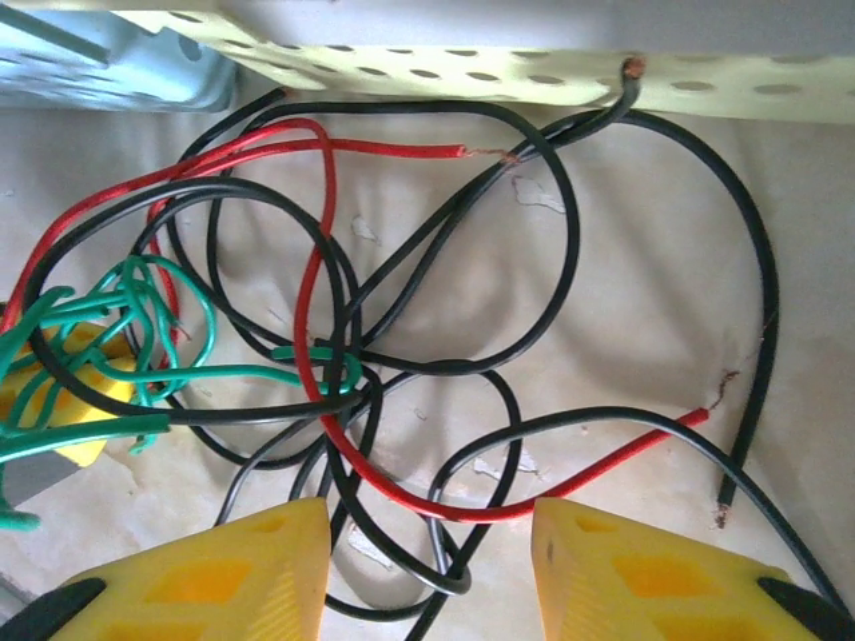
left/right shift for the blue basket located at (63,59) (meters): left 0.091
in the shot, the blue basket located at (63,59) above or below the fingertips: above
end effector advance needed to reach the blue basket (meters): 0.078
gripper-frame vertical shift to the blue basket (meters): up 0.076
